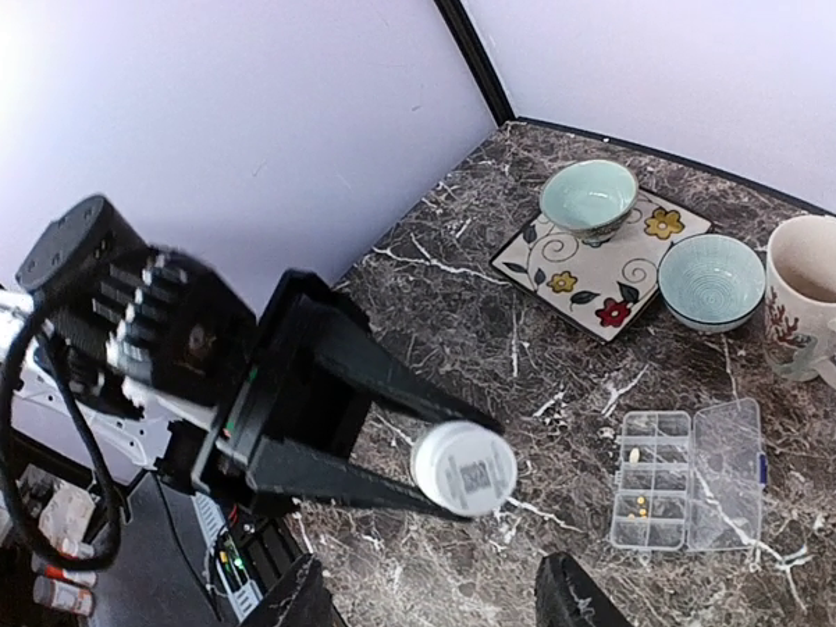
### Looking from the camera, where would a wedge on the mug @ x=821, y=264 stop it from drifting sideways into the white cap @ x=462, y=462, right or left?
left

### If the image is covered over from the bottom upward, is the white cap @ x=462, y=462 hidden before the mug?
yes

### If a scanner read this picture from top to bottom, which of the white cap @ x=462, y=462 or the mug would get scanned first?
the mug

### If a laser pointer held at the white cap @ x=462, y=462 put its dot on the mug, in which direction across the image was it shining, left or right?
right

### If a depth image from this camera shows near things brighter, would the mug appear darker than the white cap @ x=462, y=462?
yes

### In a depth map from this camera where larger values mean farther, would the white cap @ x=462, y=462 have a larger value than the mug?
no

